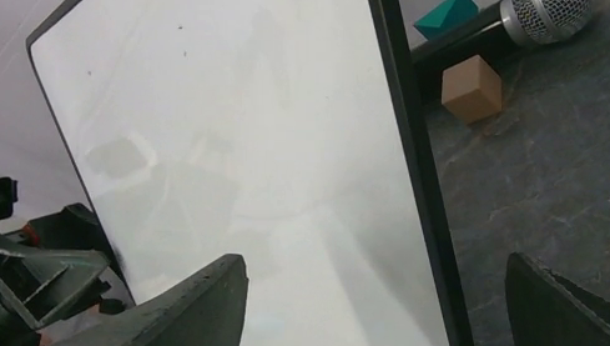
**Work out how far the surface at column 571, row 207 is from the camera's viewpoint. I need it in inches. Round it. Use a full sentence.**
The depth of the surface at column 571, row 207 is 11 inches.

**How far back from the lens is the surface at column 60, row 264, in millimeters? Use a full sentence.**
Measured from the camera, the surface at column 60, row 264 is 465 millimeters away.

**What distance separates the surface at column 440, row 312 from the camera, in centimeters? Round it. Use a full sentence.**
Along the camera's viewing axis, the surface at column 440, row 312 is 15 centimeters out.

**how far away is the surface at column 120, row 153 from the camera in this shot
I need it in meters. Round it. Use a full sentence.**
The depth of the surface at column 120, row 153 is 0.36 meters.

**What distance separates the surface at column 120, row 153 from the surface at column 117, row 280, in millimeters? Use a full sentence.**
As the crow flies, the surface at column 120, row 153 to the surface at column 117, row 280 is 237 millimeters.

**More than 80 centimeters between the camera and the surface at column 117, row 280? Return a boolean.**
False

